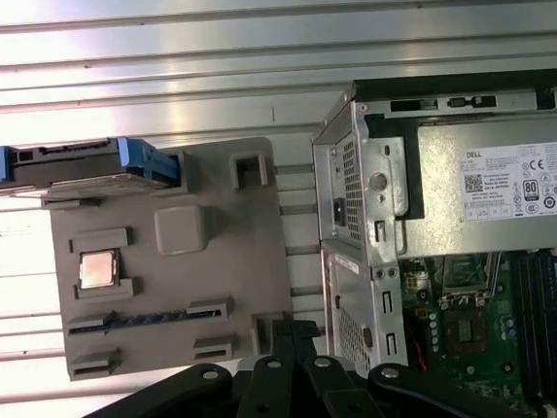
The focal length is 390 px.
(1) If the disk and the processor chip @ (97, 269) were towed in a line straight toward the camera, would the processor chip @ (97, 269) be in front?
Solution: no
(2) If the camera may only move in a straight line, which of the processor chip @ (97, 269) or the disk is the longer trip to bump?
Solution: the processor chip
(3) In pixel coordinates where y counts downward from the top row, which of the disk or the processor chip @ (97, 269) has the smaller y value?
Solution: the disk
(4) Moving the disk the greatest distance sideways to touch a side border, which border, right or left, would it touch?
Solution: right
